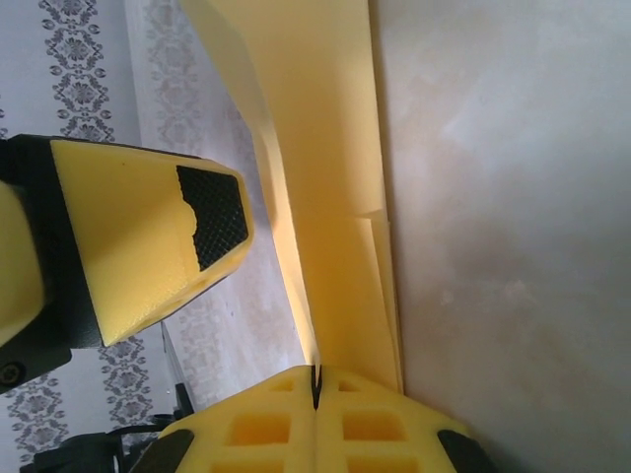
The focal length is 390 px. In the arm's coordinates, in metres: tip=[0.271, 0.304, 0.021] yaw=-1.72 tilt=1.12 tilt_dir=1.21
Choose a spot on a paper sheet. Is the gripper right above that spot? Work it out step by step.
Paper sheet: pixel (292, 59)
Where the gripper would land: (357, 375)
Gap right in the image: about -0.009 m
Gap up in the image: about 0.074 m
Image right, in the arm's axes = (cos(yaw), sin(yaw)) = (cos(-1.72), sin(-1.72)) = (-0.149, -0.989)
Image up, in the arm's axes = (-sin(yaw), cos(yaw)) = (0.989, -0.149)
Move = gap right * image right + gap up * image up = -0.009 * (-0.149, -0.989) + 0.074 * (0.989, -0.149) = (0.075, -0.002) m
Goal = tip + move = (0.271, 0.304) + (0.075, -0.002) = (0.346, 0.302) m
Length of the move = sqrt(0.075^2 + (-0.002)^2) = 0.075 m
Lined up (within 0.02 m)? 0.075 >= 0.02, so no
